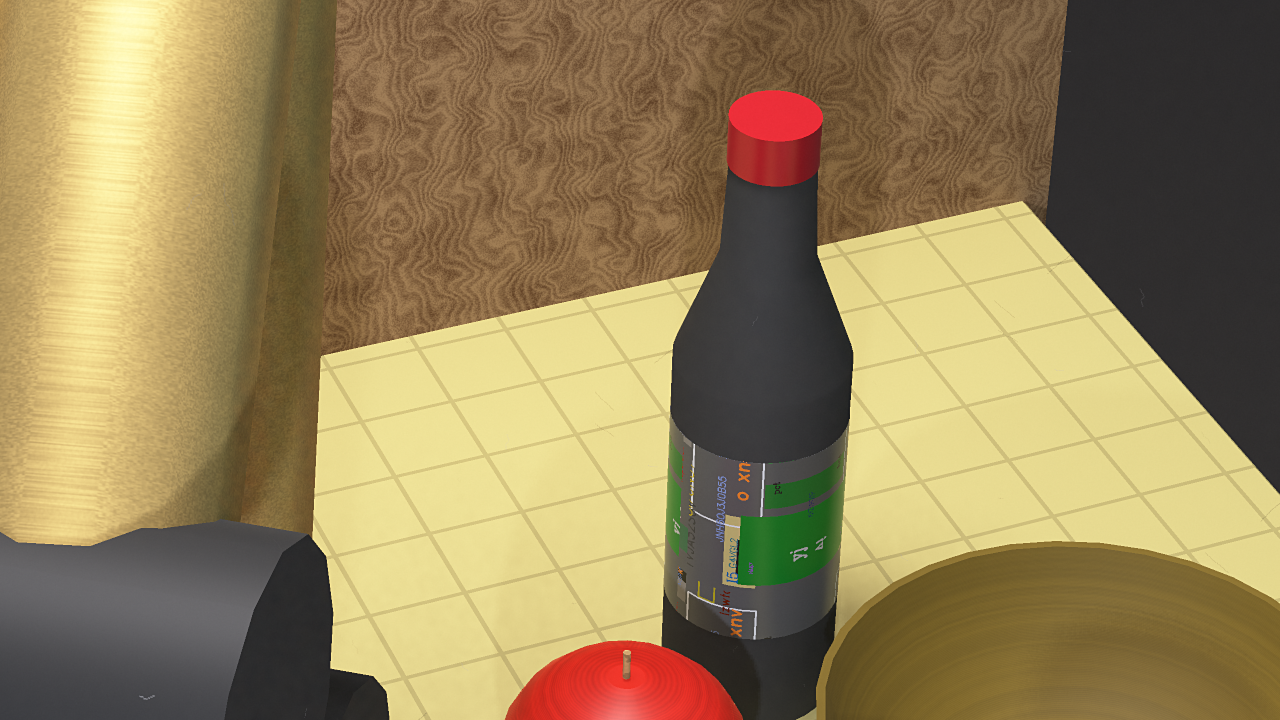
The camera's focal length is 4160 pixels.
Q: whether the spot at pixel (4, 141) is farther from the viewer than the bottle at (760, 429)
A: No
Q: From the bottle at (760, 429), how far is the spot at pixel (619, 448)? Report lengths in cm. Just the number.
A: 20.8
Q: How far into the scene is the spot at pixel (619, 448), counting from the camera? Report lengths in cm. Just the number.
A: 156.0
Q: What's the z-distance of the spot at pixel (276, 555) from the camera? Report lengths in cm. Just the number.
A: 92.6
Q: Is distance camera to the spot at pixel (277, 311) smaller than 200 centimeters?
A: Yes
Q: Give the depth of the spot at pixel (781, 648) relative to the camera. Report lengths in cm. Just the number.
A: 141.4
Q: From the spot at pixel (276, 555), how far is the spot at pixel (277, 311)? Report lengths in cm. Just the number.
A: 18.2
Q: Find the distance between the spot at pixel (30, 44) and the camera. Report lengths in cm. Just the number.
A: 96.3
